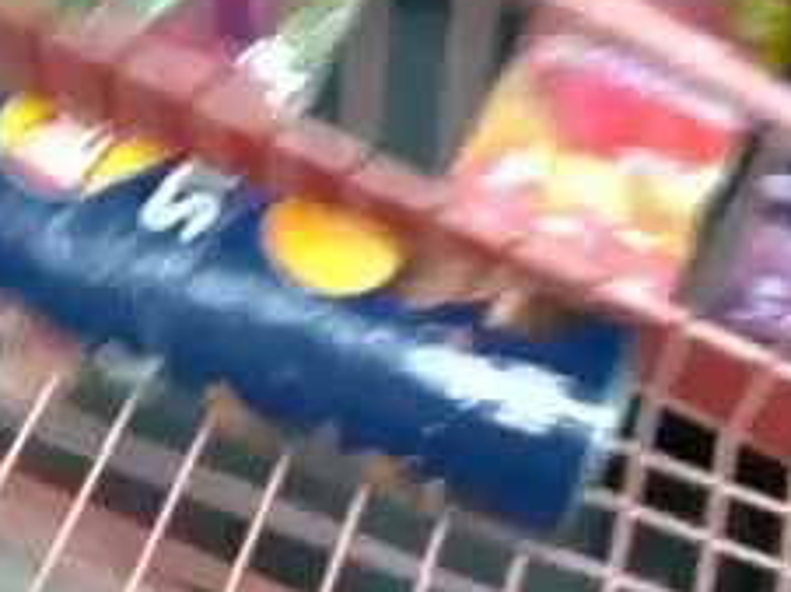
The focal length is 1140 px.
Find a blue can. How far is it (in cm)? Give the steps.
Position in the image: (232, 285)
Edges: (207, 396), (277, 202)
Apparent size = √((277 - 207)² + (396 - 202)²) = 206 px
Real size ≈ 5.6 cm
Distance from the camera = focal length · real size / apparent size = 1140 · 5.6 / 206 = 31.0 cm
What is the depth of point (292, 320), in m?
0.296
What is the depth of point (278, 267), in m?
0.299
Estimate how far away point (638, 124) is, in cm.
50.4
